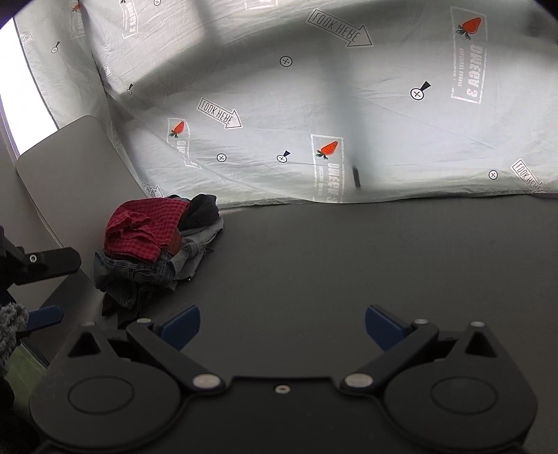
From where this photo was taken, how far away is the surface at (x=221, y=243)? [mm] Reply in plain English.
730 mm, roughly.
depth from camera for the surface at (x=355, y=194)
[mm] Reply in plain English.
Roughly 685 mm from the viewpoint.
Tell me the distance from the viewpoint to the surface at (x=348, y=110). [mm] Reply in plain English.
Depth: 534 mm.
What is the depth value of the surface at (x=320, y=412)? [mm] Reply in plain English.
45 mm from the camera.
